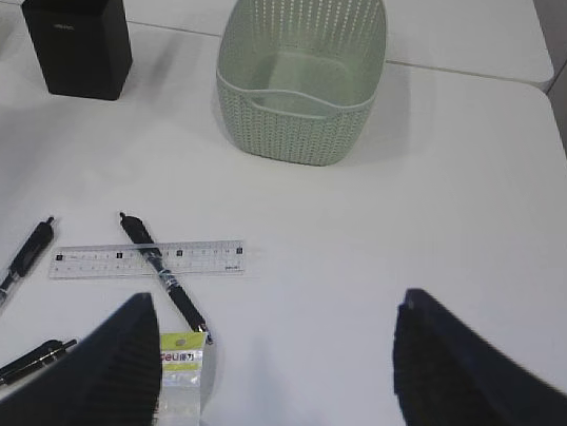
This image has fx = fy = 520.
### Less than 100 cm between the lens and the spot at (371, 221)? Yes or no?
Yes.

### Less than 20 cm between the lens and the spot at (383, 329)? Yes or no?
No.

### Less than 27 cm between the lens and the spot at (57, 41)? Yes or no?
No.

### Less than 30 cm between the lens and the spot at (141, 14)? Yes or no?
No.

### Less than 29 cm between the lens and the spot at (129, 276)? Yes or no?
No.

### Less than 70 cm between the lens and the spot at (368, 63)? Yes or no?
Yes.

